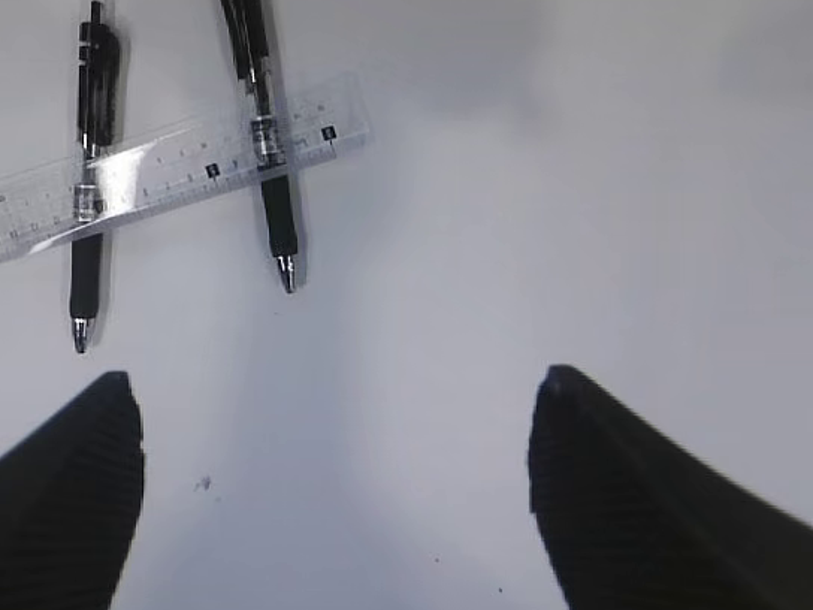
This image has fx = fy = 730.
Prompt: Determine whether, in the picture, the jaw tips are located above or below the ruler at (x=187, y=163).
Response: Below.

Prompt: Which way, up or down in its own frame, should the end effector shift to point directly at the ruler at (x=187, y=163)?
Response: Down.

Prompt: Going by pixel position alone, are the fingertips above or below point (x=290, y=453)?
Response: Above.

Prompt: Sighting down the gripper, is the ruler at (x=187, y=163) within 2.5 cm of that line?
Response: Nope.

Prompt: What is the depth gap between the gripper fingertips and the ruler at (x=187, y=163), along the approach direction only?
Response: Approximately 18.8 cm.

